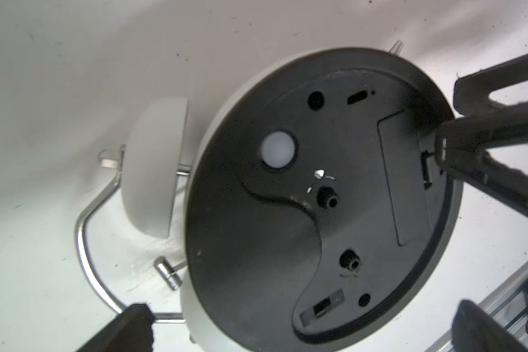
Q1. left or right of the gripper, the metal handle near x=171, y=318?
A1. Left

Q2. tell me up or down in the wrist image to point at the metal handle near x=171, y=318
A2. Down

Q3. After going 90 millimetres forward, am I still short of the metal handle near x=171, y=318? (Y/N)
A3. N

